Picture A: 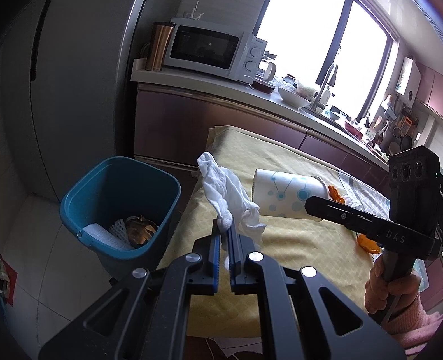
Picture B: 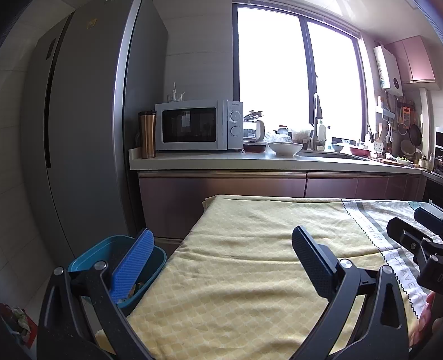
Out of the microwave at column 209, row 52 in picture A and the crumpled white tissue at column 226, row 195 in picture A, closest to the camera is the crumpled white tissue.
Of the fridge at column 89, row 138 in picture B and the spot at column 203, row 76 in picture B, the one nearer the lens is the fridge at column 89, row 138 in picture B.
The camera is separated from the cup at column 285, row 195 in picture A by 164 millimeters.
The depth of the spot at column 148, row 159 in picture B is 651 millimeters.
